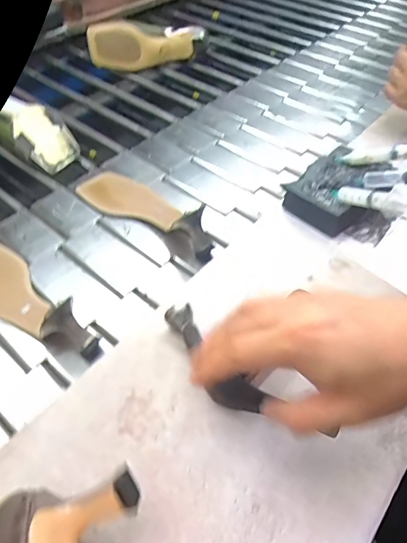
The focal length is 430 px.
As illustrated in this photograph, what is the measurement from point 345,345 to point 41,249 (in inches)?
16.88

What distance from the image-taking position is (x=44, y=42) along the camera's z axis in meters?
0.952

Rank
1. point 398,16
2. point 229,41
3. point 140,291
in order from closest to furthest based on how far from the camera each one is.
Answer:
point 140,291, point 229,41, point 398,16

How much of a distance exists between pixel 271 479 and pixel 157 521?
9.0 cm

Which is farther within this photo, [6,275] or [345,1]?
[345,1]

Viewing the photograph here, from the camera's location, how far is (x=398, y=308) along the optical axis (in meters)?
0.266

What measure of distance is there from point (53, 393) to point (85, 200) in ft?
0.962

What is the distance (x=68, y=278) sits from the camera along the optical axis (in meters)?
0.526

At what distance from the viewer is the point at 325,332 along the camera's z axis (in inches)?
9.84

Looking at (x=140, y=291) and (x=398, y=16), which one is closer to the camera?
(x=140, y=291)

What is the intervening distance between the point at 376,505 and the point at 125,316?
302 mm

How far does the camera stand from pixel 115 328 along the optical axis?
18.75 inches

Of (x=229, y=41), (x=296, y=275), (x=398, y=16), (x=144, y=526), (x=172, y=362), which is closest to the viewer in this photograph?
(x=144, y=526)

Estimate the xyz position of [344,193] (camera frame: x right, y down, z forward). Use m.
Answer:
(0.156, -0.086, 0.473)

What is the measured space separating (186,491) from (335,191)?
355 millimetres

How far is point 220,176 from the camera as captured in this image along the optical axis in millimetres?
669

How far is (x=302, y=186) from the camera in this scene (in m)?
0.490

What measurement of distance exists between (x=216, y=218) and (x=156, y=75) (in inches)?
18.13

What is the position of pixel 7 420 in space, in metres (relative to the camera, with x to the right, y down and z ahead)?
(-0.187, 0.142, 0.409)

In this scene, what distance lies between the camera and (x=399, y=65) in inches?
23.20

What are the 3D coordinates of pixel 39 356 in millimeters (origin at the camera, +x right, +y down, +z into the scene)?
(-174, 90, 454)

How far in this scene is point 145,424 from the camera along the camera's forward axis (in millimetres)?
349
